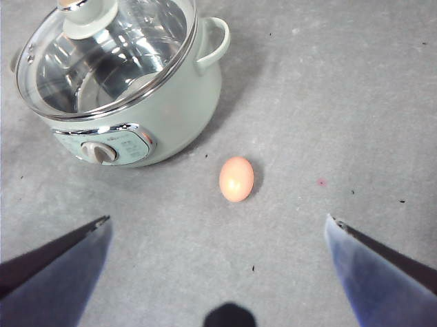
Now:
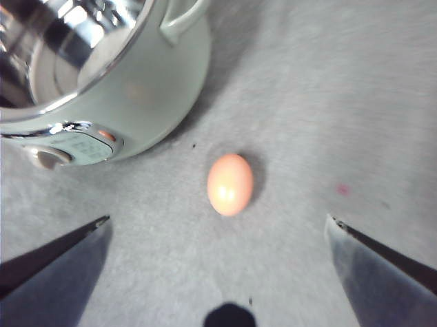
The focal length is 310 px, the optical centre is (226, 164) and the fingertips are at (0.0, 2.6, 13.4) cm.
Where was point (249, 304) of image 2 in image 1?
[252, 272]
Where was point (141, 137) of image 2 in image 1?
[170, 143]
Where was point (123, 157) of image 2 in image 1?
[153, 160]
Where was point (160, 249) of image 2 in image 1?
[178, 234]
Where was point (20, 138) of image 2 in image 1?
[79, 135]
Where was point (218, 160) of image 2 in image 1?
[228, 161]
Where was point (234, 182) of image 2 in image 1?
[240, 176]
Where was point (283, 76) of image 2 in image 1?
[275, 106]
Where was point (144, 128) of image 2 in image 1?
[173, 135]
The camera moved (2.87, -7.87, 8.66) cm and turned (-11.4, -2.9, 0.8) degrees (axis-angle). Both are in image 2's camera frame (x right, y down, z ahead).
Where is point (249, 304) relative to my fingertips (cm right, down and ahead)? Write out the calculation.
Match in image 1: (252, 272)
Lens distortion: small
With the camera's turn undone = (252, 272) rotated by (11.4, 2.9, -0.8) degrees = (267, 206)
Parallax in y = 206 - 304 = -98 px
Pixels from centre = 206 - 164 = 42 px
Depth = (focal length * move down - pixels from centre * move ahead) / parallax = (310 * (-7.87) - 42 * 8.66) / (-98) = (-2439.7 - 363.72) / (-98) = -2803.42 / (-98) = 28.6 cm
Right of the camera = (x - centre x) * depth / focal length = (249 - 226) * 28.6 / 310 = 2.1 cm
Down from the camera = (y - centre y) * depth / focal length = (304 - 164) * 28.6 / 310 = 12.9 cm
Offset = (right, down, depth) - fingertips = (2.1, 12.9, 28.6) - (0.0, 2.6, 13.4) = (2.1, 10.3, 15.2) cm
Between the fingers? no
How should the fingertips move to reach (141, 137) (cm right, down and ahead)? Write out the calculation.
Match in image 1: (170, 143)
Lens distortion: small
With the camera's turn undone = (170, 143) rotated by (11.4, 2.9, -0.8) degrees = (184, 80)
Parallax in y = 80 - 137 = -57 px
Pixels from centre = 80 - 164 = -84 px
Depth = (focal length * move down - pixels from centre * move ahead) / parallax = (310 * (-7.87) - (-84) * 8.66) / (-57) = (-2439.7 - (-727.44)) / (-57) = -1712.26 / (-57) = 30.0 cm
Right of the camera = (x - centre x) * depth / focal length = (141 - 226) * 30.0 / 310 = -8.2 cm
Down from the camera = (y - centre y) * depth / focal length = (137 - 164) * 30.0 / 310 = -2.6 cm
Offset = (right, down, depth) - fingertips = (-8.2, -2.6, 30.0) - (0.0, 2.6, 13.4) = (-8.2, -5.2, 16.6) cm
Between the fingers? no
